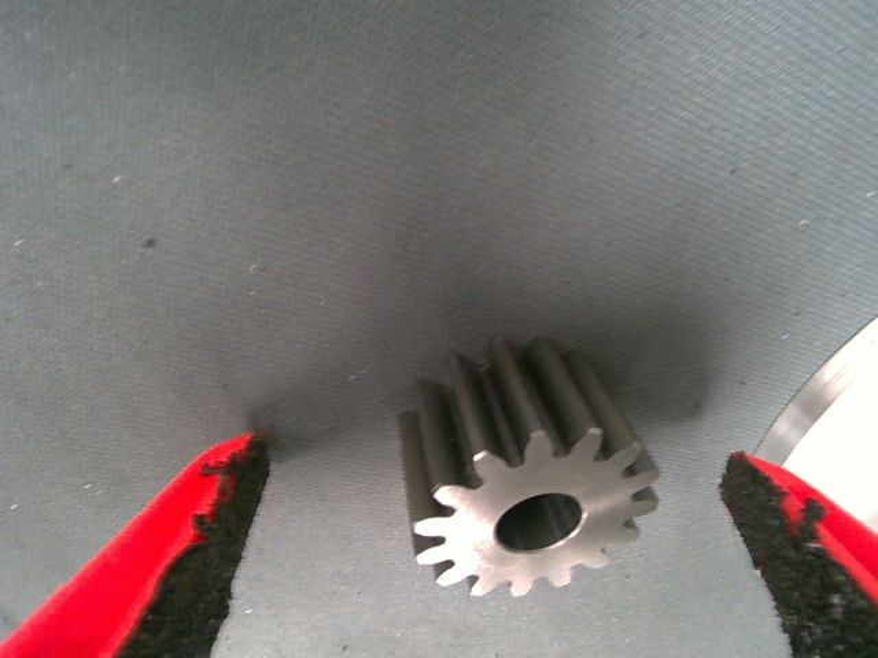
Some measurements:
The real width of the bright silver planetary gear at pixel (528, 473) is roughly 4 cm.
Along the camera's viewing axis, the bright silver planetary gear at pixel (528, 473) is 8 cm out.
